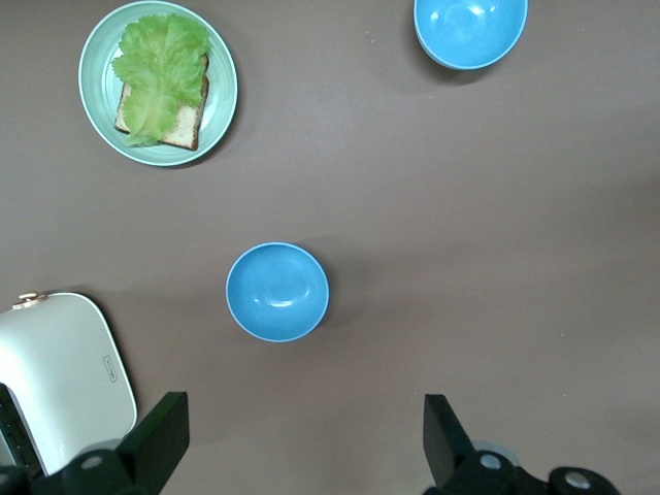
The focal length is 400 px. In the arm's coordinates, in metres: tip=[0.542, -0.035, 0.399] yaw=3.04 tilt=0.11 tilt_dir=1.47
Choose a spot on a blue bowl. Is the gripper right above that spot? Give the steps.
Blue bowl: pixel (278, 291)
Going straight down, the gripper lands at: (325, 239)
Error right in the image ~ -0.067 m
Error up in the image ~ -0.071 m
Image right, in the arm's axes = (cos(yaw), sin(yaw)) = (cos(3.04), sin(3.04)) = (-0.995, 0.101)
Image up, in the arm's axes = (-sin(yaw), cos(yaw)) = (-0.101, -0.995)
Move = error right * image right + error up * image up = -0.067 * (-0.995, 0.101) + (-0.071) * (-0.101, -0.995) = (0.074, 0.064) m
New position = tip + move = (0.542, -0.035) + (0.074, 0.064) = (0.616, 0.029) m
Length of the move = sqrt(0.074**2 + 0.064**2) = 0.098 m
Lined up (within 0.02 m)? 0.098 >= 0.02, so no
